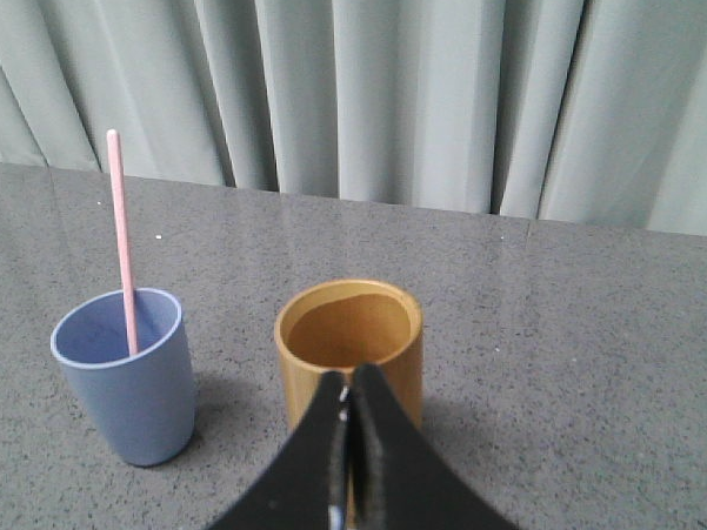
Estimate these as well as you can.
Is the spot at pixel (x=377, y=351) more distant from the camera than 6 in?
yep
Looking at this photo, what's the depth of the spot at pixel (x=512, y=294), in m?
about 0.546 m
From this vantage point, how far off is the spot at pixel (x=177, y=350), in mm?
about 363 mm
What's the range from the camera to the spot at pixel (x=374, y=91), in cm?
about 65.9 cm
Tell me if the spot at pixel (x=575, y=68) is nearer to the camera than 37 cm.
nope
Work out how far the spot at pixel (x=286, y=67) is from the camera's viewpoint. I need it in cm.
about 67.6 cm
